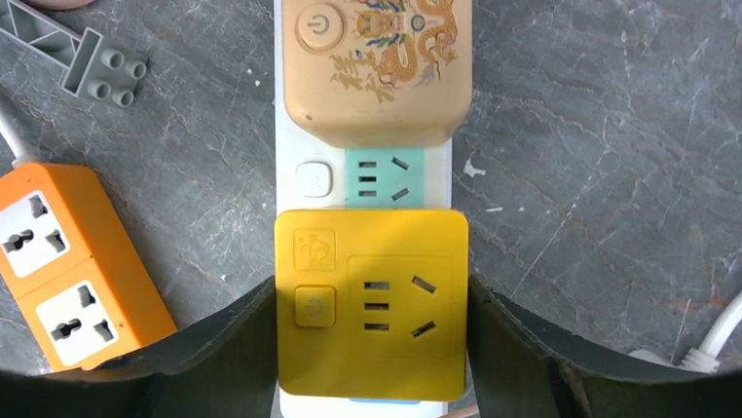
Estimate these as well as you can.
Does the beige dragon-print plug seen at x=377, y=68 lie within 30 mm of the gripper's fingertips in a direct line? No.
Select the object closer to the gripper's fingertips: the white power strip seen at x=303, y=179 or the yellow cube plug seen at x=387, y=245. The yellow cube plug.
